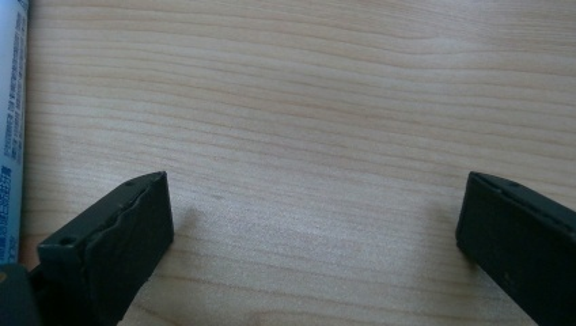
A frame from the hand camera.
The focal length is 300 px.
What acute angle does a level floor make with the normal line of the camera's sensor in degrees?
64
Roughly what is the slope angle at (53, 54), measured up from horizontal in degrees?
0
